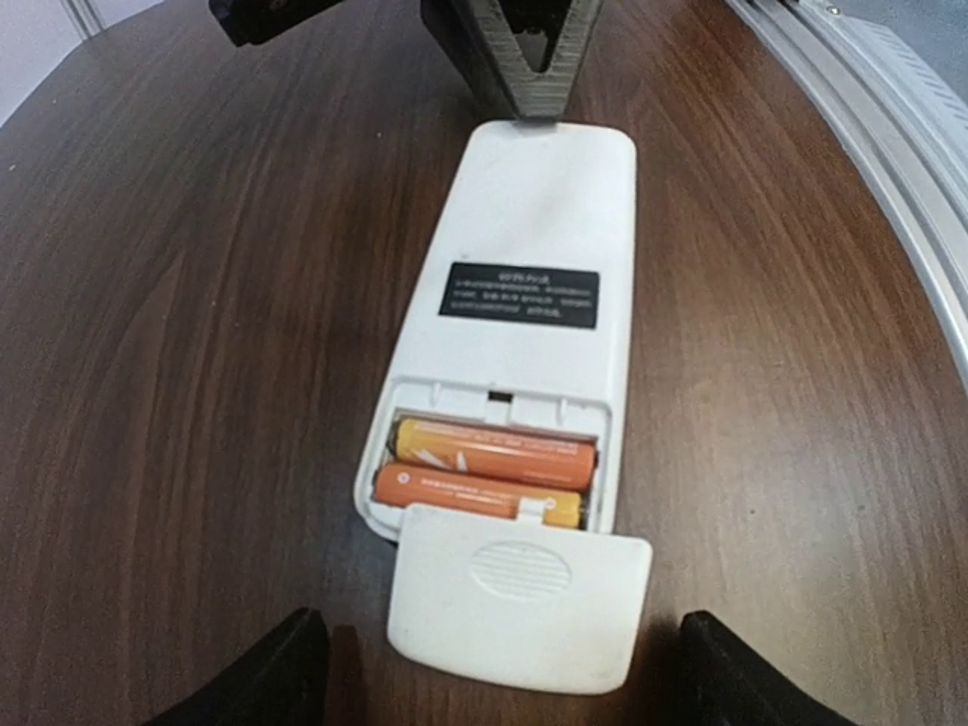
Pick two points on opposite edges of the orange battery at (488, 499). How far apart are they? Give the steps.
True size ≈ 4.3 cm
Edges: (375, 481), (580, 515)
Size in pixels = √((580 - 375)² + (515 - 481)²) = 208 px
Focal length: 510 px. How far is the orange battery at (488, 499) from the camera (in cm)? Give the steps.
Distance = focal length · true size / size in pixels = 510 · 4.3 / 208 = 10.5 cm
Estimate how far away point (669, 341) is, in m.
0.130
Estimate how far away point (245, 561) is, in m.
0.111
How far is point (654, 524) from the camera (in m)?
0.108
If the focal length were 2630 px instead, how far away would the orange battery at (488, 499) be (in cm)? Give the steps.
Distance = focal length · true size / size in pixels = 2630 · 4.3 / 208 = 54.4 cm
